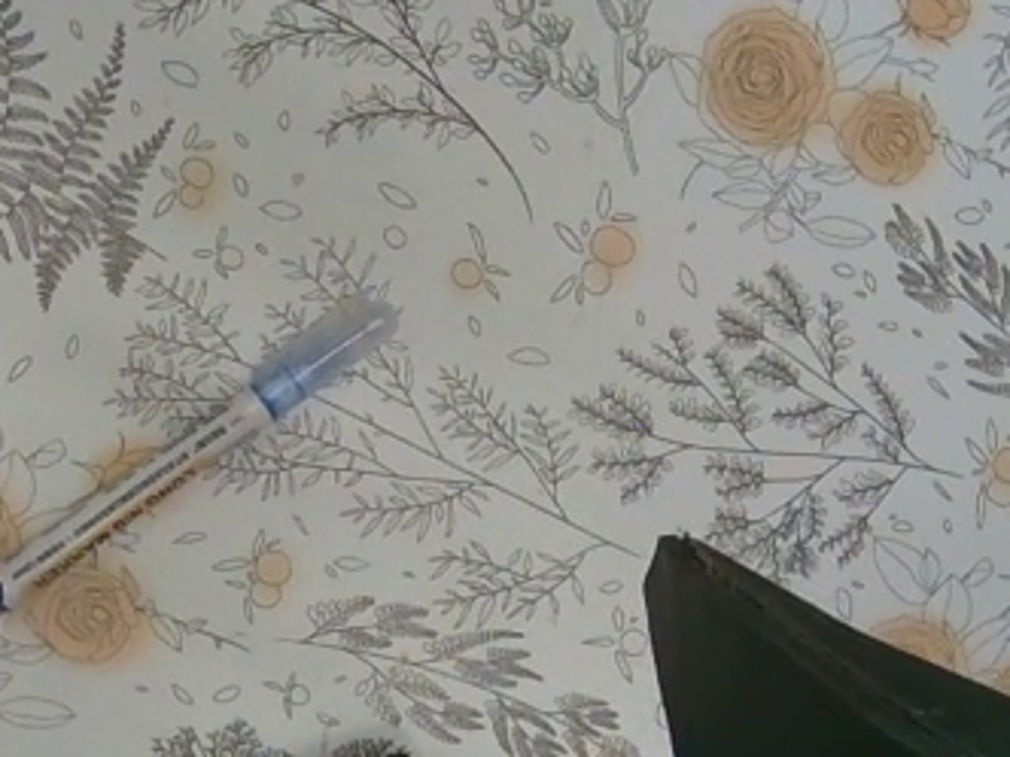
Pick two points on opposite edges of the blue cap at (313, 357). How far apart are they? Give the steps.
True size ~ 4.2 cm
Endpoints: (261, 396), (386, 305)
Size in the image = sqrt((386 - 261)**2 + (396 - 305)**2) = 155 px
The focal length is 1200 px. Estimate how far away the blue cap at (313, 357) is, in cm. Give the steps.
Distance = focal length * true size / size in the image = 1200 * 4.2 / 155 = 32.5 cm
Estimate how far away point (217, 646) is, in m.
0.330
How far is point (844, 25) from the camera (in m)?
0.339
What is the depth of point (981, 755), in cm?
8.0
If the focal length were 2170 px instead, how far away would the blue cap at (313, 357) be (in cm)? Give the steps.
Distance = focal length * true size / size in the image = 2170 * 4.2 / 155 = 58.8 cm
